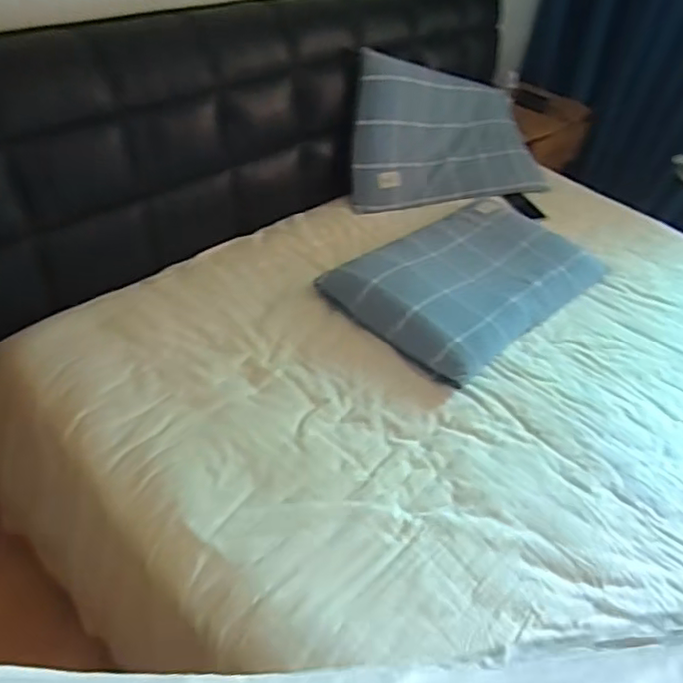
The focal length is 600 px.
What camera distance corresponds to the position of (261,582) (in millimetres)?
896

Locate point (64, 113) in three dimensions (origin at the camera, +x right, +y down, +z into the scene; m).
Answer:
(-0.520, -0.428, 1.135)

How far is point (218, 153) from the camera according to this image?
4.601 ft

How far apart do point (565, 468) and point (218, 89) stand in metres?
1.08

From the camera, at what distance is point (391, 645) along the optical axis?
33.54 inches

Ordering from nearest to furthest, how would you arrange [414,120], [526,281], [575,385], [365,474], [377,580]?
[377,580]
[365,474]
[575,385]
[526,281]
[414,120]

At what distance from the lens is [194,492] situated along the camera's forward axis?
38.70 inches

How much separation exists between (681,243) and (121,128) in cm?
144.5

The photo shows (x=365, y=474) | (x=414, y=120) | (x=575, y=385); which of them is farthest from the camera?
(x=414, y=120)

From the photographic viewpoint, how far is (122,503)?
3.191ft

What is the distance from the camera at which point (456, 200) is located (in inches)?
67.87

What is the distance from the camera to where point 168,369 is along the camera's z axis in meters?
1.18

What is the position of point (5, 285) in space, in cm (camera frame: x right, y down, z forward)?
(-66.2, -11.1, 119.0)

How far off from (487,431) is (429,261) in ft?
1.44

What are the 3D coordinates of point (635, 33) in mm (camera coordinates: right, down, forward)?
(1069, -1119, 2196)

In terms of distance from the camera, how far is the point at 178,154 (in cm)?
132.5

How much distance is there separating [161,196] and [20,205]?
0.946 feet

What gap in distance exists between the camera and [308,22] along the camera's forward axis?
146.9 centimetres

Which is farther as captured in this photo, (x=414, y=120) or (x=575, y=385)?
(x=414, y=120)

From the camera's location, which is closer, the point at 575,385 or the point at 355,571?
the point at 355,571

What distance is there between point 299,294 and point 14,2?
72.4 centimetres

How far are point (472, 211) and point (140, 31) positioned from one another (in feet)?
2.98

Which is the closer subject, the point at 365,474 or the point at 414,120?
the point at 365,474
